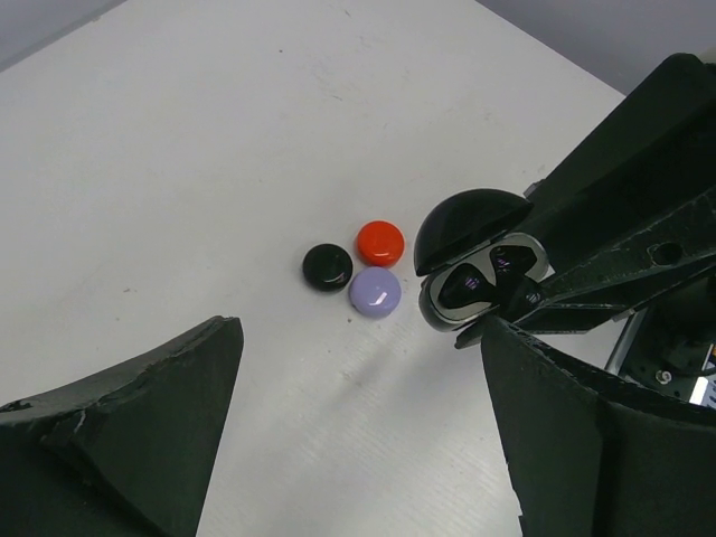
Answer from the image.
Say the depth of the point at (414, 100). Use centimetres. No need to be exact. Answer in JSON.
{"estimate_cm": 54}
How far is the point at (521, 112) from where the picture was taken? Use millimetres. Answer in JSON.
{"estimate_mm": 559}
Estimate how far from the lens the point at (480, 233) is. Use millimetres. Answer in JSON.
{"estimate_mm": 143}
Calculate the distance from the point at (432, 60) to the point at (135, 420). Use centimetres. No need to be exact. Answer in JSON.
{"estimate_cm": 59}
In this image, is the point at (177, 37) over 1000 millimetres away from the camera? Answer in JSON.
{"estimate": false}
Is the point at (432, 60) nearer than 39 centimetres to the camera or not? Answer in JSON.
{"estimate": false}
